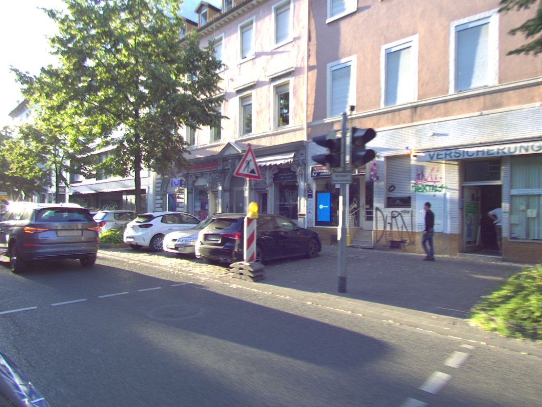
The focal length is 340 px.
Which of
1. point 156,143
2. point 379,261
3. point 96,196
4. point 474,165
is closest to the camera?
point 379,261

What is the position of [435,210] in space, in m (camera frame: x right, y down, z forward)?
(4.85, 0.20, 9.88)

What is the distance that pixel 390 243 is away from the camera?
40.3 ft

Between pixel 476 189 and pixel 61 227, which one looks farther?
pixel 476 189

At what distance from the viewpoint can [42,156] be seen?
22564 millimetres

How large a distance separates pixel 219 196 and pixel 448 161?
1195cm

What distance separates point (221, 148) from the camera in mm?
19219

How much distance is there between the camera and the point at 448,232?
10943 millimetres

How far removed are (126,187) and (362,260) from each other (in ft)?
73.2

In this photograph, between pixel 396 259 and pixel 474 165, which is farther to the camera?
pixel 474 165

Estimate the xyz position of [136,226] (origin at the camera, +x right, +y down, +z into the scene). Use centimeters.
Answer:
(-491, 81, 1241)

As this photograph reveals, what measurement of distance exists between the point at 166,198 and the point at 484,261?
19.6m

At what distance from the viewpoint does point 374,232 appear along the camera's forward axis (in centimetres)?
1340

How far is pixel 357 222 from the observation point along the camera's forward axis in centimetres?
1460

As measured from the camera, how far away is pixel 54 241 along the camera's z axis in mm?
7479

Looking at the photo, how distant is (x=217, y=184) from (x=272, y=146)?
5.12 metres

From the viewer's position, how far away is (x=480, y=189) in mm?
11400

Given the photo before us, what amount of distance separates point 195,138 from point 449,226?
1517 cm

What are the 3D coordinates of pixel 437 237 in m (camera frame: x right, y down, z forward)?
(4.94, 0.96, 9.91)

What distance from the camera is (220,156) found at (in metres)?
18.7

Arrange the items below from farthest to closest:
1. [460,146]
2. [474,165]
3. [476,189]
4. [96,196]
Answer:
[96,196]
[474,165]
[476,189]
[460,146]

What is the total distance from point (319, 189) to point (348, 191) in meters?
2.32

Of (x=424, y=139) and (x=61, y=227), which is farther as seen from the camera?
(x=424, y=139)
